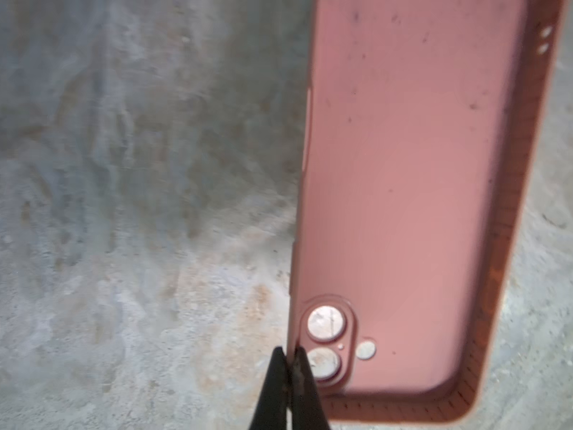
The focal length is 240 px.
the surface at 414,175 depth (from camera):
85 millimetres.
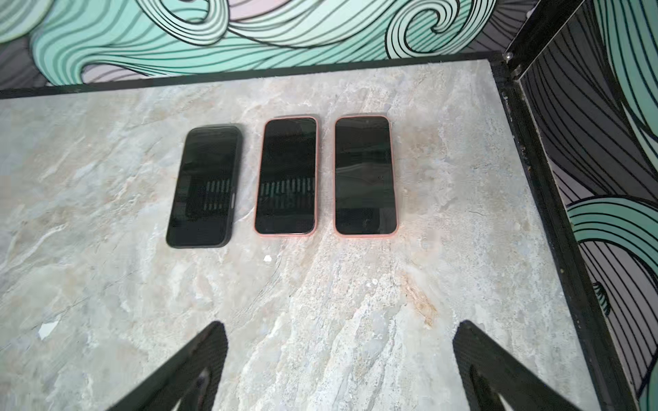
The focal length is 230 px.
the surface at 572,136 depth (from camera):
299 millimetres.
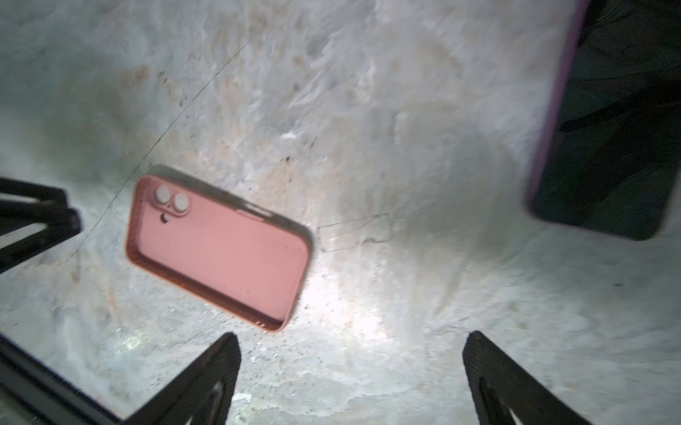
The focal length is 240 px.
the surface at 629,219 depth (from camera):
141 millimetres.
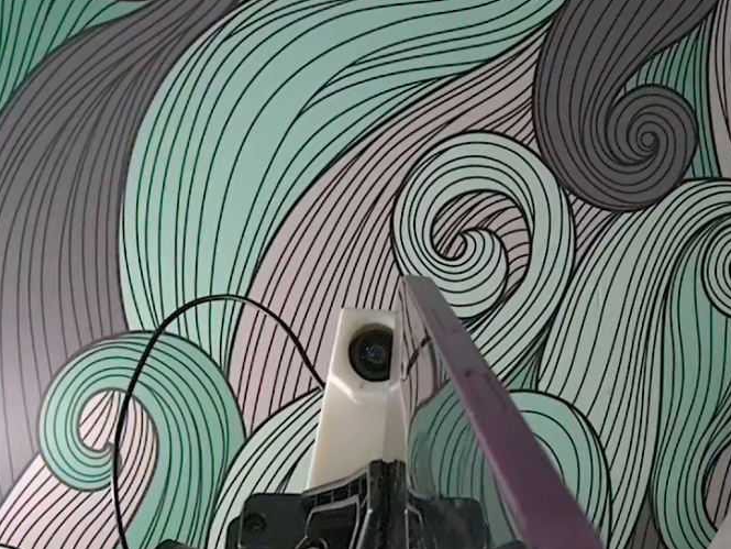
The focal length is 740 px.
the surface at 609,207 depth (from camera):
698 millimetres.
